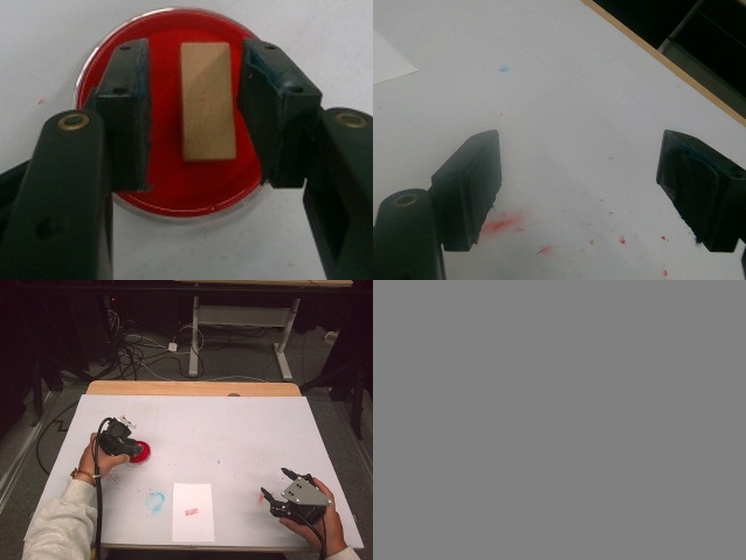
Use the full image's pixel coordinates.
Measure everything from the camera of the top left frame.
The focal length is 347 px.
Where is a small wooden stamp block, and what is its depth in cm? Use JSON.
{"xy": [206, 101], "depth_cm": 10.0}
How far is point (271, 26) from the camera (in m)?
0.148
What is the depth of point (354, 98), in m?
0.142
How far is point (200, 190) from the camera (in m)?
0.121
